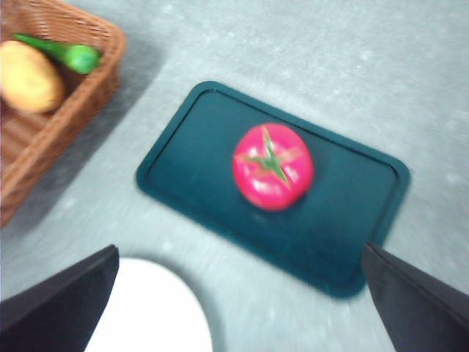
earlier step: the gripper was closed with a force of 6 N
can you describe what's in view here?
a red tomato with a green top sits on a dark green rectangular tray. there's a brown basket at the upper left with a yellowish item and a green one in it, and a round white object at the bottom left. two dark gripper fingers poke in from the lower corners.
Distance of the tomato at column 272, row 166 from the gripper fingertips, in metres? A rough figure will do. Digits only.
0.17
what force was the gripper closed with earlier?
6 N
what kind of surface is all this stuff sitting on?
it's a plain grey surface with some soft light reflections.
